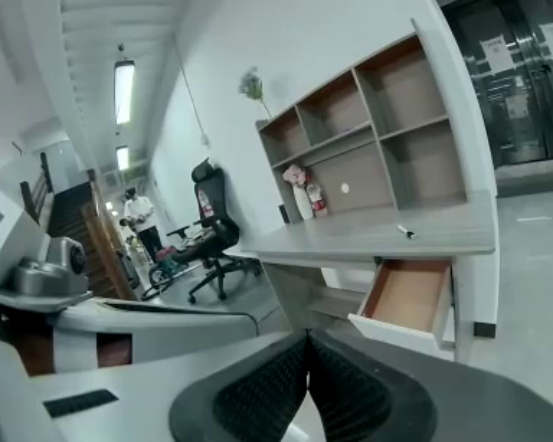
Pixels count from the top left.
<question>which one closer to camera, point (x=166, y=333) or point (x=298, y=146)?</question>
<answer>That would be point (x=166, y=333).</answer>
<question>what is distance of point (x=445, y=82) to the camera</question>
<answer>Depth: 0.51 metres.</answer>
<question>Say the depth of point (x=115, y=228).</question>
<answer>Depth: 3.73 metres.</answer>
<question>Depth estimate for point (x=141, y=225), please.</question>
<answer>3.54 metres from the camera.</answer>
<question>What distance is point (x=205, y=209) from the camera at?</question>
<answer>1.67 metres from the camera.</answer>
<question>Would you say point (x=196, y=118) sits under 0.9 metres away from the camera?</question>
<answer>no</answer>
